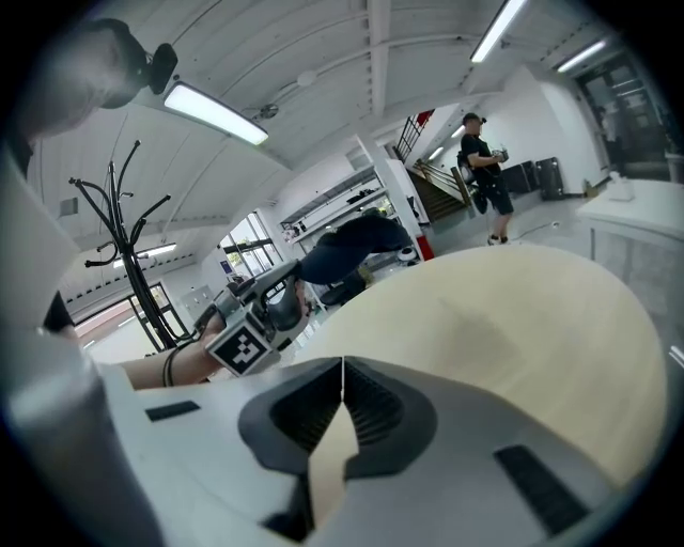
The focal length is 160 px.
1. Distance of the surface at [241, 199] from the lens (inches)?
113.5in, roughly.
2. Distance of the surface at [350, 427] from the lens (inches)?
9.2in, roughly.
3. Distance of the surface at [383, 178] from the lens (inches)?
95.0in, roughly.
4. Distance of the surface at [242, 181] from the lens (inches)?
92.3in, roughly.
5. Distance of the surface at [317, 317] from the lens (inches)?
115.5in, roughly.
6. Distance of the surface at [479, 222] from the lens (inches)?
112.1in, roughly.
